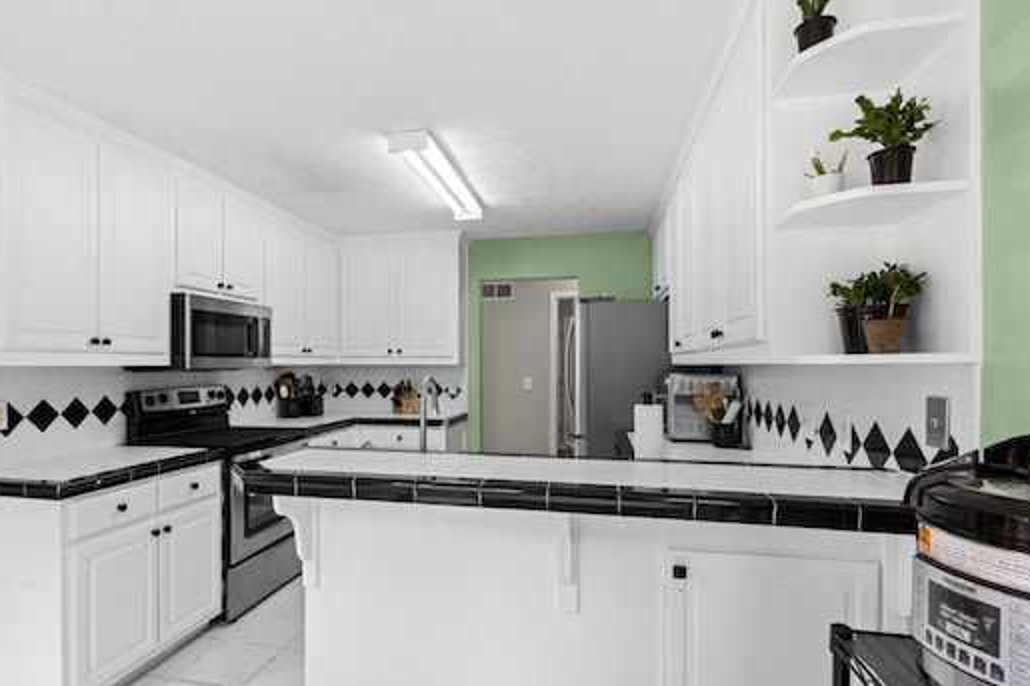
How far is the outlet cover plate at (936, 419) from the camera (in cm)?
139.3
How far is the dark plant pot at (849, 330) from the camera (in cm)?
144.2
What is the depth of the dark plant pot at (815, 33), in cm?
137.8
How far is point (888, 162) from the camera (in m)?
1.305
